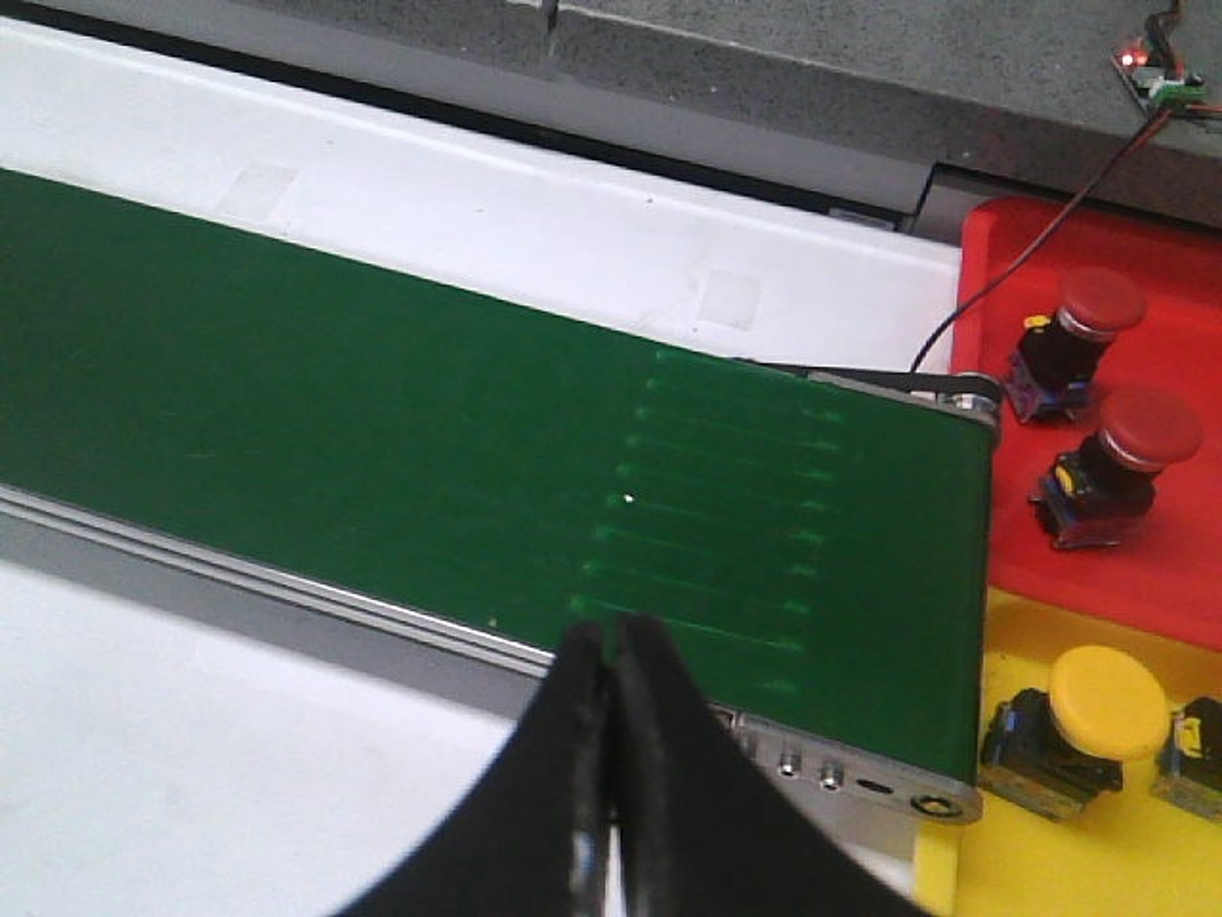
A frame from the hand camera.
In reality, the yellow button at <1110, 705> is 3.7 centimeters wide.
